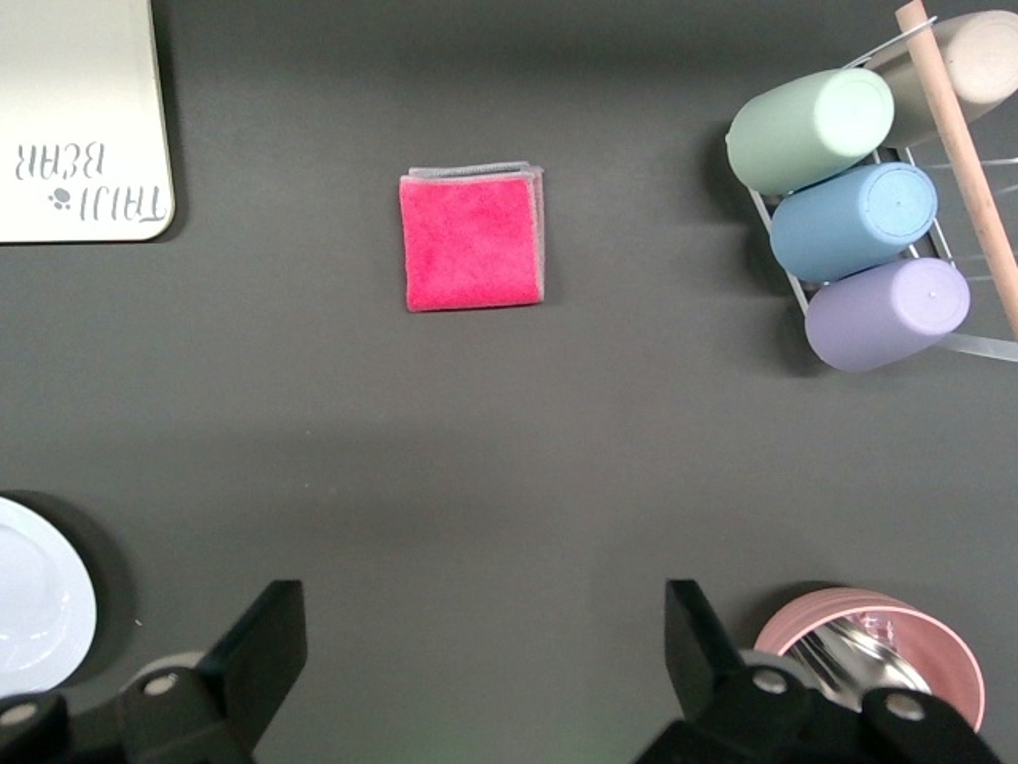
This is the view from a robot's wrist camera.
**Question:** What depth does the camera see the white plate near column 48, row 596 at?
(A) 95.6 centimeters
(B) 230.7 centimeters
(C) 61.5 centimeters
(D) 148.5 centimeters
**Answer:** C

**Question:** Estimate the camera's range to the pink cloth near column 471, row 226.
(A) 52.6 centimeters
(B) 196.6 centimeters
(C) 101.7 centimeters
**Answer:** A

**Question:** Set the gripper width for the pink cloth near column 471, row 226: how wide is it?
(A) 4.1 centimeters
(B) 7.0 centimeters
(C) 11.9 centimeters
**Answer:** C

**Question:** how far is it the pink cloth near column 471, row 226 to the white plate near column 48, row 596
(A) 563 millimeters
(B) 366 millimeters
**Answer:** A

